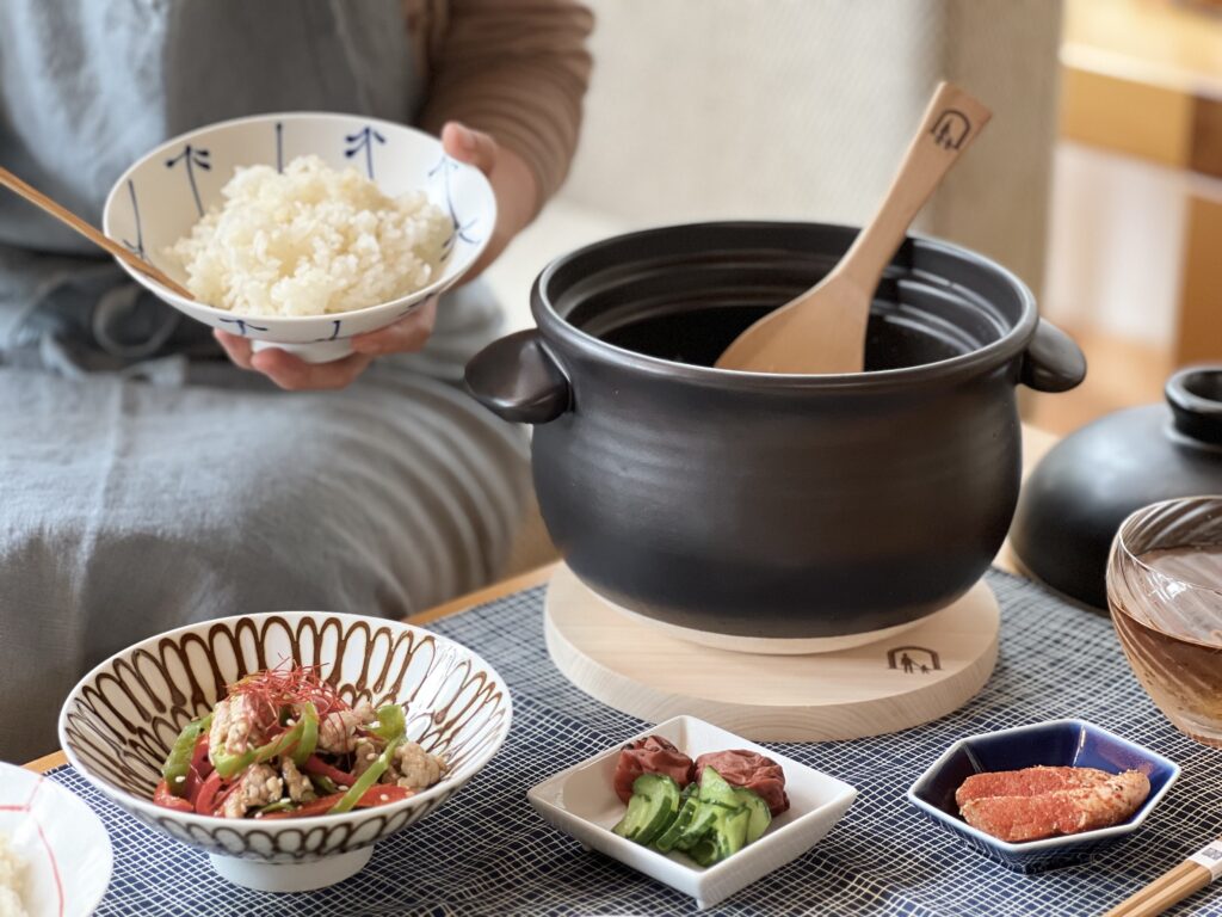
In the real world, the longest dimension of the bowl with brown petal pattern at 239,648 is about 17.0 centimetres.
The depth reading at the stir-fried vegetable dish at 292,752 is 83.2 centimetres.
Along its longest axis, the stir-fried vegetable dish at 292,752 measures 10.0 centimetres.
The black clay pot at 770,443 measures 21.9 centimetres across.
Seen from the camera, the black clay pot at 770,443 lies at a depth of 88.8 centimetres.
